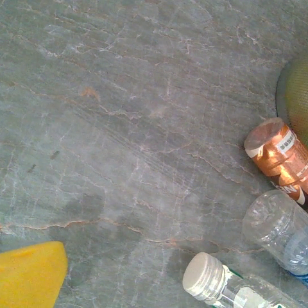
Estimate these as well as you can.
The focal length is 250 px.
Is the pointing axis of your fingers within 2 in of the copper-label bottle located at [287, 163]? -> No
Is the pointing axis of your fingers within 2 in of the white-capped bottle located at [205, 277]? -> No
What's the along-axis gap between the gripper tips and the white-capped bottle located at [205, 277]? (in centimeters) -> 8.9
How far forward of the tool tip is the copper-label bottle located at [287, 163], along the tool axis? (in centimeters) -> 16.8
